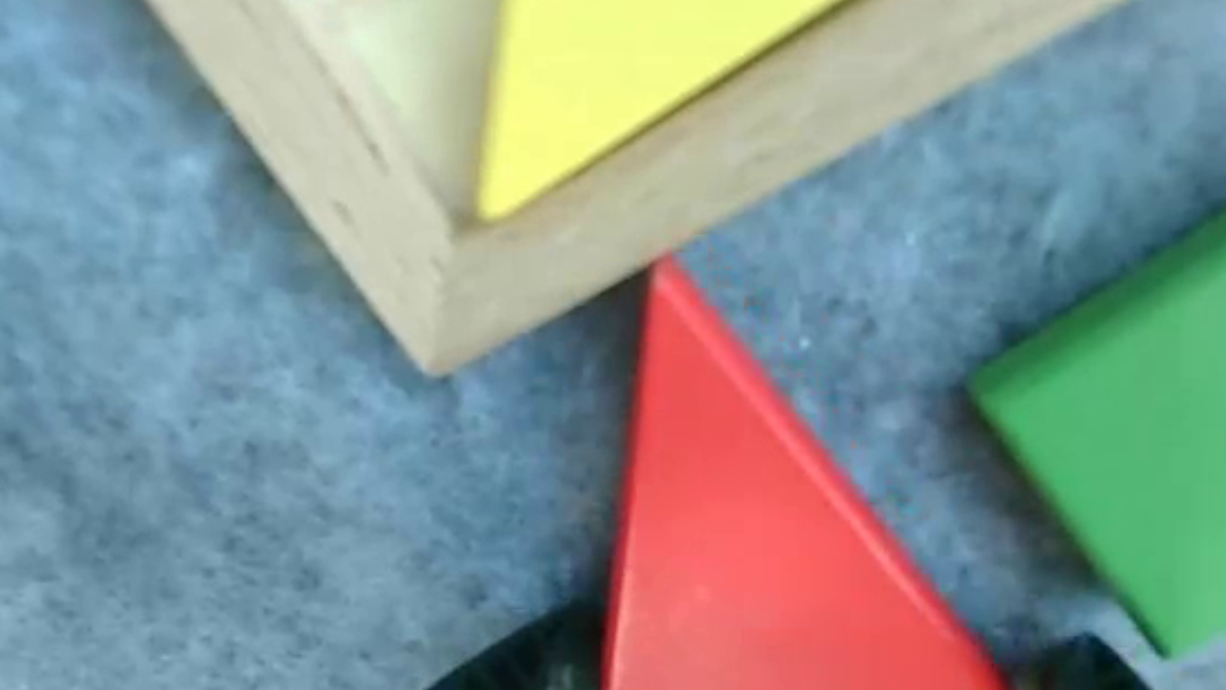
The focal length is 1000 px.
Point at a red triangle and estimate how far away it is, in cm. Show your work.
Pixel: (798, 688)
Edges: (611, 615), (990, 662)
Apparent size = √((990 - 611)² + (662 - 615)²) = 382 px
Actual size ≈ 4.0 cm
Distance = focal length · actual size / apparent size = 1000 · 4.0 / 382 = 10.5 cm
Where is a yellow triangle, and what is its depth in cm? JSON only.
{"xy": [628, 7], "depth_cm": 7.6}
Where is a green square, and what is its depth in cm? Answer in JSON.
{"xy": [1175, 414], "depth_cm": 8.8}
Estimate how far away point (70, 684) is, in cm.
12.6
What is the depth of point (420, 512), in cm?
11.1
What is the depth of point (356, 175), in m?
0.084
